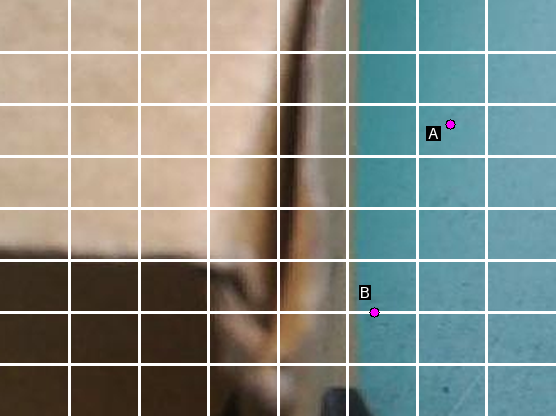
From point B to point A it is 8.7 cm.
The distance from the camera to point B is 29.7 cm.
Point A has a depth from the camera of 33.4 cm.
